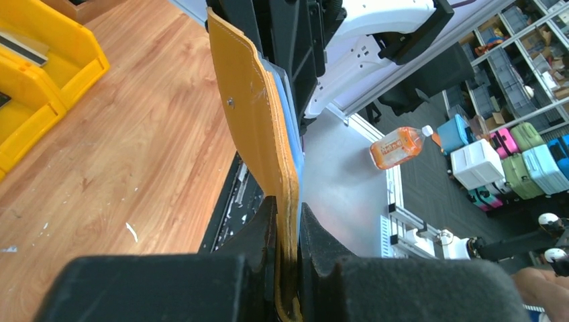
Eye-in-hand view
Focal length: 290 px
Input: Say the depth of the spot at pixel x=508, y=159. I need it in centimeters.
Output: 352.1 cm
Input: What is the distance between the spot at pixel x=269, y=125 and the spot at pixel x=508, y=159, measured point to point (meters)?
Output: 4.337 m
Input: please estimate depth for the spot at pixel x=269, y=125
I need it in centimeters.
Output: 12.5 cm
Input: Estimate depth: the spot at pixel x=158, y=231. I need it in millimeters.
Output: 475 mm
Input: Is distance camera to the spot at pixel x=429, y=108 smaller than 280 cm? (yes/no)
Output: No
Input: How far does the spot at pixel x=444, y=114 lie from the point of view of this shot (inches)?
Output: 177.3 in
